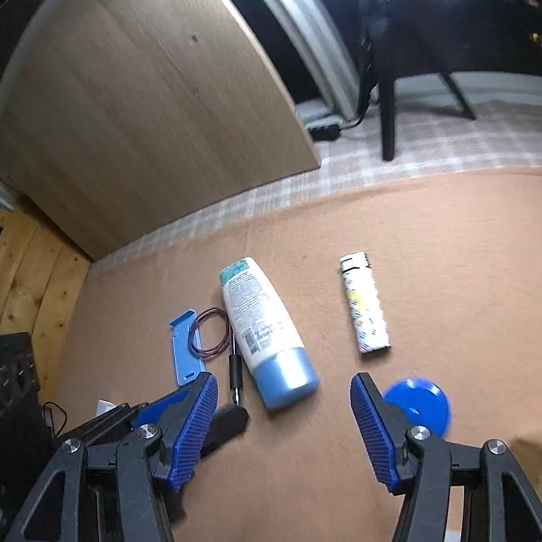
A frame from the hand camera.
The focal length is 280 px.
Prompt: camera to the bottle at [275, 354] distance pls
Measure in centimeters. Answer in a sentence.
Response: Seen from the camera, the bottle at [275, 354] lies at a depth of 19.2 cm.

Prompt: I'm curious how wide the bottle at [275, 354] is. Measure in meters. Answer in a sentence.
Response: The estimated width of the bottle at [275, 354] is 0.046 m.

